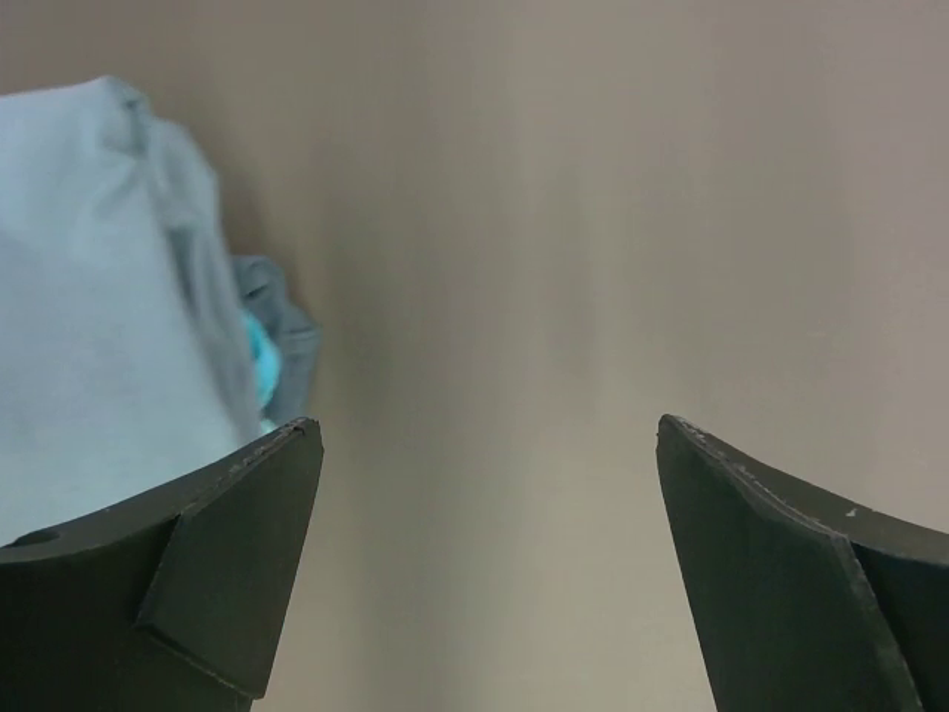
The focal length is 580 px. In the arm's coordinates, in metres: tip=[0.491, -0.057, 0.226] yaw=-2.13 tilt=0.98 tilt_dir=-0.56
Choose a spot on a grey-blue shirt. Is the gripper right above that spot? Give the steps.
Grey-blue shirt: at (89, 295)
Where the gripper would land: (487, 426)
Error right in the image ≈ -0.154 m
Error up in the image ≈ 0.051 m
Image right, in the arm's axes = (cos(yaw), sin(yaw)) = (cos(-2.13), sin(-2.13)) = (-0.531, -0.848)
Image up, in the arm's axes = (-sin(yaw), cos(yaw)) = (0.848, -0.531)
Move = error right * image right + error up * image up = -0.154 * (-0.531, -0.848) + 0.051 * (0.848, -0.531) = (0.125, 0.104) m
Target = tip + move = (0.491, -0.057) + (0.125, 0.104) = (0.616, 0.047) m
Distance to move = sqrt(0.125^2 + 0.104^2) = 0.163 m
Lined up (within 0.02 m)? 0.163 >= 0.02, so no
